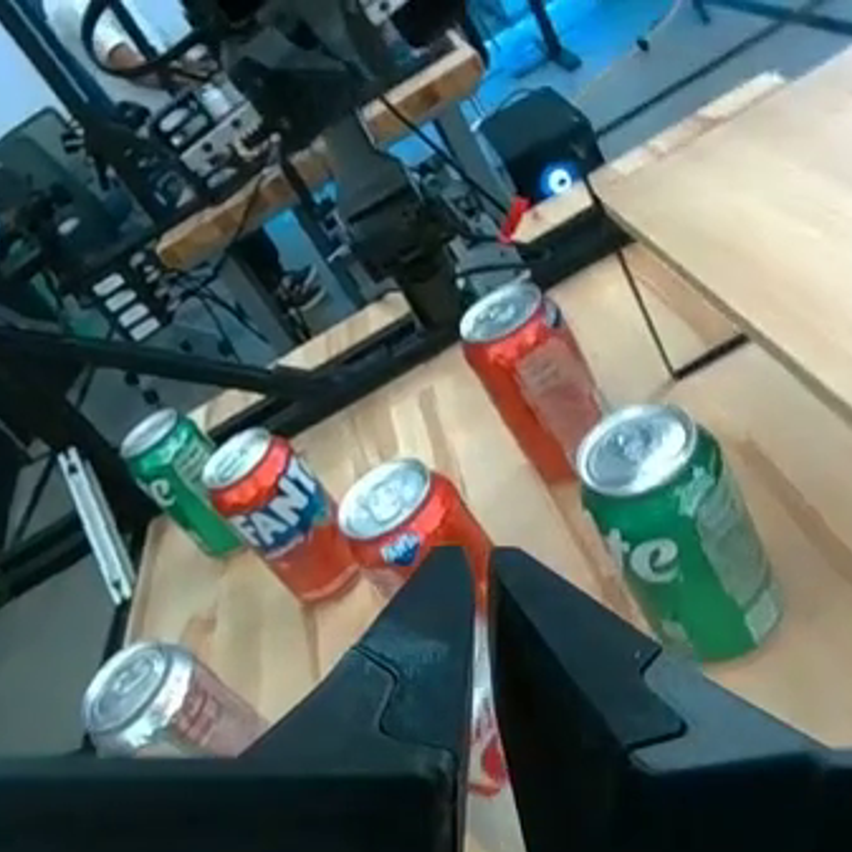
Nudging the tall can at (271,496) so it sits further from the image's vertical centre line means moving it which way, left or right?
=> left
If the aim is to nudge the tall can at (271,496) so it ends up further from the green can at (663,504), should the gripper contact the tall can at (271,496) on its left or right side from the camera's perspective?
=> right
Suppose a laser rangefinder on the camera measures both. Which reflection returns sooner, the tall can at (271,496) or the green can at (663,504)?
=> the green can
Suppose another picture is butted against this photo's left edge. Is the green can at (663,504) nearer that shared border than the opposite edge?
=> no
